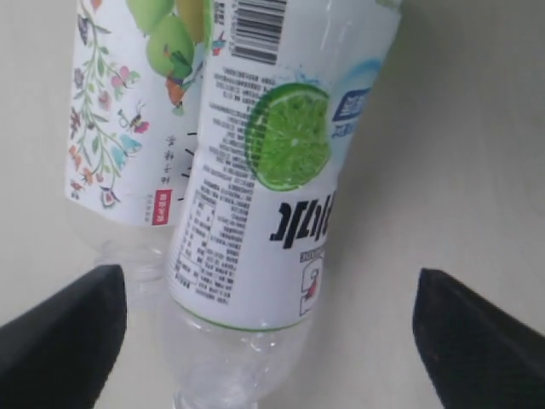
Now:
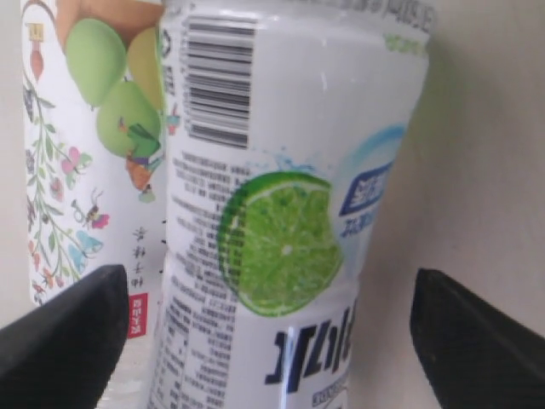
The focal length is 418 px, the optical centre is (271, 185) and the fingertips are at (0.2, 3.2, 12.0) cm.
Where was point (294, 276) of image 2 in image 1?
[297, 162]
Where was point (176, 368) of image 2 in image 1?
[203, 232]
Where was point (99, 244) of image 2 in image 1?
[139, 145]
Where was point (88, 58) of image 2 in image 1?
out of view
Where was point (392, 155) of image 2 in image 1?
[371, 83]
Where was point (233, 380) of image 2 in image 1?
[247, 237]
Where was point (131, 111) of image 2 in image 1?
[174, 40]
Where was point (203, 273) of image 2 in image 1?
[231, 158]
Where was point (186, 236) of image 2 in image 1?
[219, 132]
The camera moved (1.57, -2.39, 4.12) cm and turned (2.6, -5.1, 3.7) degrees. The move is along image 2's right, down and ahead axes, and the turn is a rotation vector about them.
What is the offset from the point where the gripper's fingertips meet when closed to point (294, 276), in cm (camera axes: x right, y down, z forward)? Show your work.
Match in image 1: (297, 162)
Lens distortion: small
With the camera's turn undone = (297, 162) rotated by (-2.6, 5.1, -3.7) degrees = (334, 178)
Disparity in y = 178 − 276 = -98 px
Pixels from centre = 178 − 185 = -7 px
Depth = (focal length × move down − pixels from centre × move ahead) / disparity = (418 × (-2.39) − (-7) × 4.12) / (-98) = (-999.02 − (-28.84)) / (-98) = -970.18 / (-98) = 9.9 cm
Right of the camera = (x − centre x) × depth / focal length = (294 − 271) × 9.9 / 418 = 0.5 cm
Down from the camera = (y − centre y) × depth / focal length = (276 − 185) × 9.9 / 418 = 2.2 cm
From the fingertips = (right, down, depth) − fingertips = (0.5, 2.2, 9.9) − (0.2, 3.2, 12.0) = (0.3, -1.0, -2.1) cm
Would the fingertips close on that exact spot? maybe
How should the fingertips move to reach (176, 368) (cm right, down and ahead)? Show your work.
Match in image 1: (203, 232)
Lens distortion: small
With the camera's turn undone = (203, 232) rotated by (-2.6, 5.1, -3.7) degrees = (244, 254)
Disparity in y = 254 − 368 = -114 px
Pixels from centre = 254 − 185 = 69 px
Depth = (focal length × move down − pixels from centre × move ahead) / disparity = (418 × (-2.39) − 69 × 4.12) / (-114) = (-999.02 − 284.28) / (-114) = -1283.3 / (-114) = 11.3 cm
Right of the camera = (x − centre x) × depth / focal length = (176 − 271) × 11.3 / 418 = -2.6 cm
Down from the camera = (y − centre y) × depth / focal length = (368 − 185) × 11.3 / 418 = 4.9 cm
From the fingertips = (right, down, depth) − fingertips = (-2.6, 4.9, 11.3) − (0.2, 3.2, 12.0) = (-2.8, 1.7, -0.7) cm
Would the fingertips close on that exact spot? maybe
